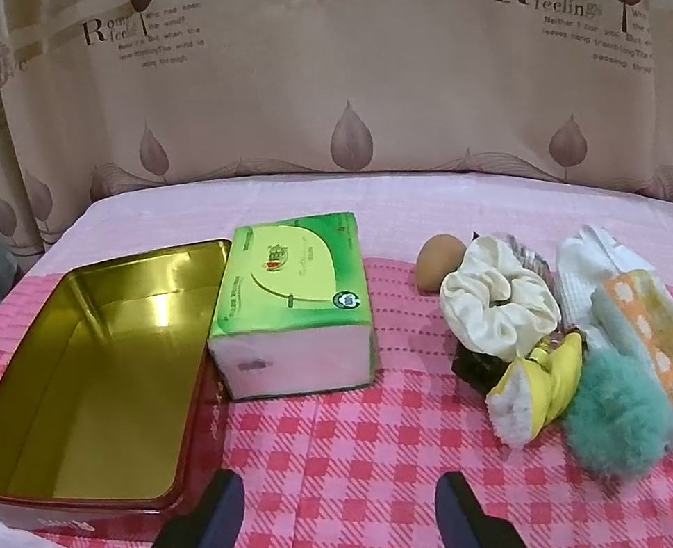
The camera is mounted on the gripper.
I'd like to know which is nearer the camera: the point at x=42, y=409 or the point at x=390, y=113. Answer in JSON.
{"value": "point at x=42, y=409"}
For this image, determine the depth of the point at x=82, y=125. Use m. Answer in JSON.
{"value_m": 0.571}
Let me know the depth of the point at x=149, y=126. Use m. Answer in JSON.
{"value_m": 0.559}
